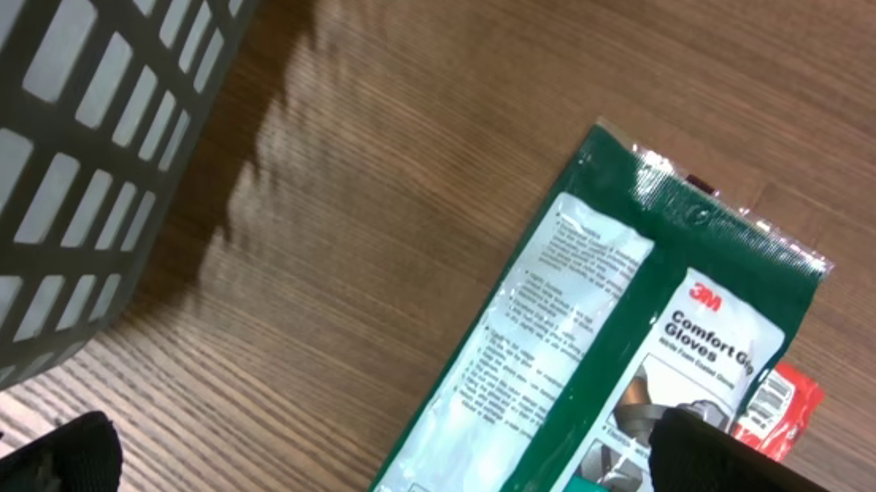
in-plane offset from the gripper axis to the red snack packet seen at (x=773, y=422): 18.8 centimeters right / 10.9 centimeters down.
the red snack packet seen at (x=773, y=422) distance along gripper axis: 11.8 centimeters.
